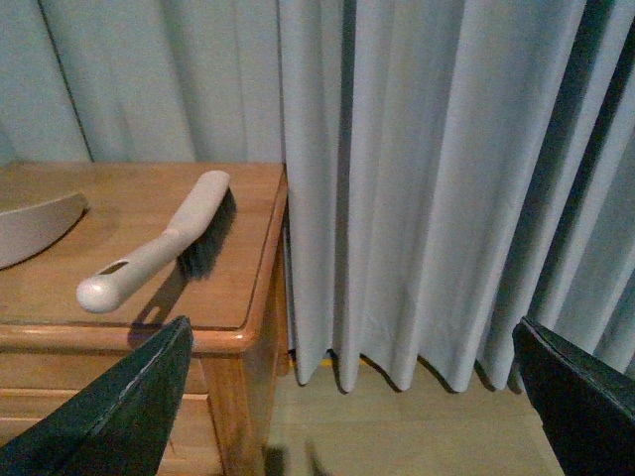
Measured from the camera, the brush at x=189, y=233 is 380 millimeters away.
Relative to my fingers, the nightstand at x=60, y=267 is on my left.
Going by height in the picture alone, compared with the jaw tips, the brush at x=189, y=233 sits higher.
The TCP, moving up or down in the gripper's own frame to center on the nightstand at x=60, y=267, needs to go 162 millimeters down.
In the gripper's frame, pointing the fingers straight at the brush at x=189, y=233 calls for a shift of 133 millimeters left and 113 millimeters down.
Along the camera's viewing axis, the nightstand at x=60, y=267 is 417 millimeters out.
